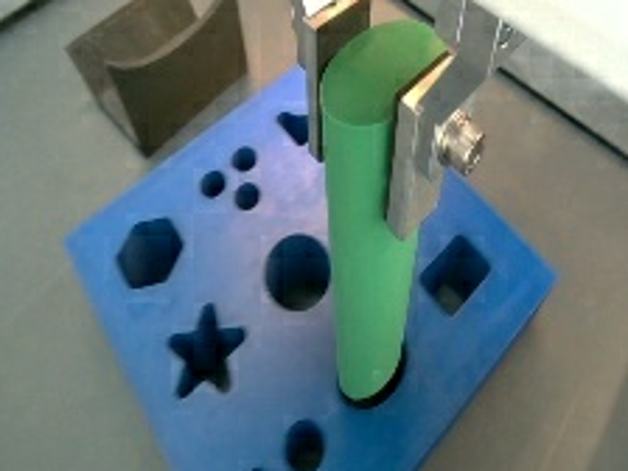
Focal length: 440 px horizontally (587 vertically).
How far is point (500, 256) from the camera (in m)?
0.282
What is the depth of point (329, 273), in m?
0.295
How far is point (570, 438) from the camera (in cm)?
28.3
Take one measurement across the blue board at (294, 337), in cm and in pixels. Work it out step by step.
Real size ≈ 23.0 cm
Edge pixels: (140, 183), (419, 463)
Size in pixels = √((419 − 140)² + (463 − 183)²) = 395 px
